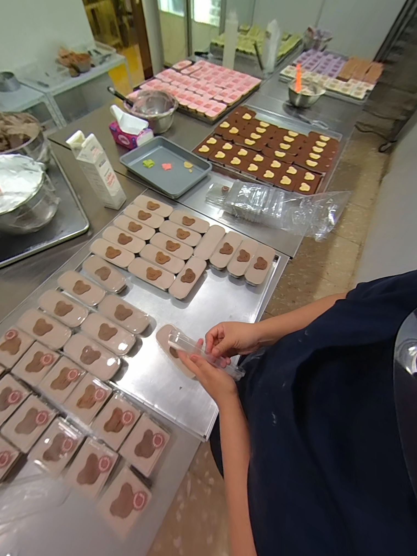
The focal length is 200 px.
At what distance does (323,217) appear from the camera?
749 mm

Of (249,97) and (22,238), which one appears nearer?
(22,238)

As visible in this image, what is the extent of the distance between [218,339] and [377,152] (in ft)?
8.98

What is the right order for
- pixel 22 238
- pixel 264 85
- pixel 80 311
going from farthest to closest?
pixel 264 85 → pixel 22 238 → pixel 80 311

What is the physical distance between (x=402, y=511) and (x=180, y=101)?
4.806ft

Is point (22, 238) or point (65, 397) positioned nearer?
point (65, 397)

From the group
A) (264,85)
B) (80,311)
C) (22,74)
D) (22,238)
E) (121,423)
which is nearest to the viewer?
(121,423)

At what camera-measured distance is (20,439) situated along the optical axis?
1.467ft

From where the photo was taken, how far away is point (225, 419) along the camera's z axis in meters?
0.33

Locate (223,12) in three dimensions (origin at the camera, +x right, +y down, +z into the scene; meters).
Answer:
(0.128, -2.274, 1.692)

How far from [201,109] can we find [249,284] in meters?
1.01

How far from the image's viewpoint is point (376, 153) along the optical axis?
79.68 inches

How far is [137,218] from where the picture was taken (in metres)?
0.73

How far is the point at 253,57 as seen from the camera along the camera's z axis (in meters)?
1.27

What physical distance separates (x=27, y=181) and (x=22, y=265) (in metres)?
0.28

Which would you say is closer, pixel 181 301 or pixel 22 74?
pixel 181 301

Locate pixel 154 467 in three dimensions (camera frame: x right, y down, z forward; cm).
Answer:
(-12.2, 42.7, 44.5)

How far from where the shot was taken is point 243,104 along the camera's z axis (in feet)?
3.60

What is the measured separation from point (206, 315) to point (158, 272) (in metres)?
0.21

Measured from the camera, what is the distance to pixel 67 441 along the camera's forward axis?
1.456 ft

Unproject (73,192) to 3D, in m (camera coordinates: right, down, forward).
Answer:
(-0.545, -0.347, 0.799)

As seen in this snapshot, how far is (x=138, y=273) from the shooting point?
2.135 ft

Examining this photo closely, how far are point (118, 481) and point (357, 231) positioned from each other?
205.8 cm
